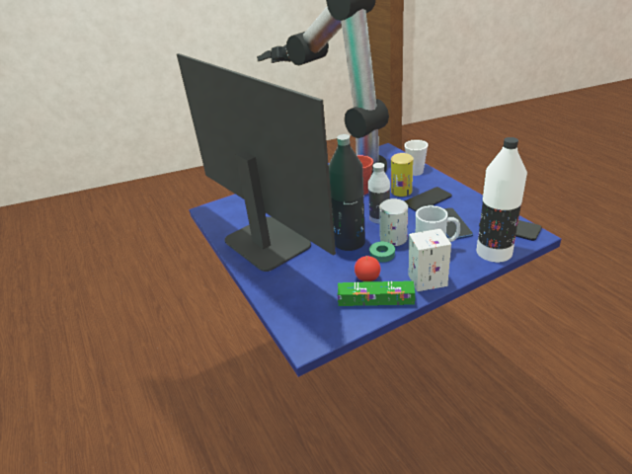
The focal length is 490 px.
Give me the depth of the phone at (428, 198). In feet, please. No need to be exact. 5 ft
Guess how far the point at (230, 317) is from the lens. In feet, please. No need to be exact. 8 ft
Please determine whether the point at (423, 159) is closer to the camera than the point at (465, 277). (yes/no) no
